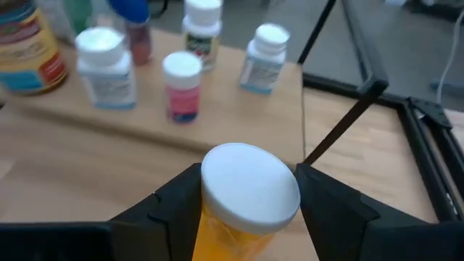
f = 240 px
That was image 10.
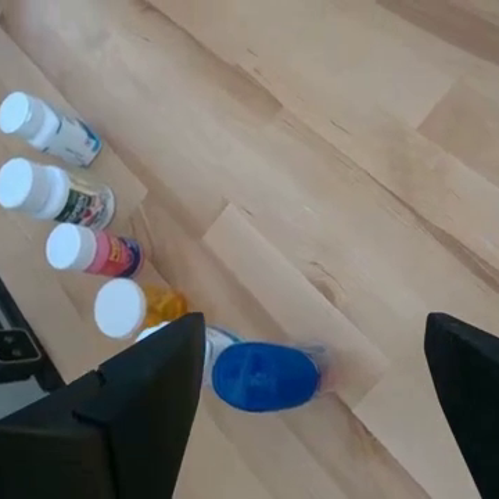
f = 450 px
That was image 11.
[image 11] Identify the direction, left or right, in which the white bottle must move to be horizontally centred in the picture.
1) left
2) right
2)
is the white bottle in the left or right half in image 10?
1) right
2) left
2)
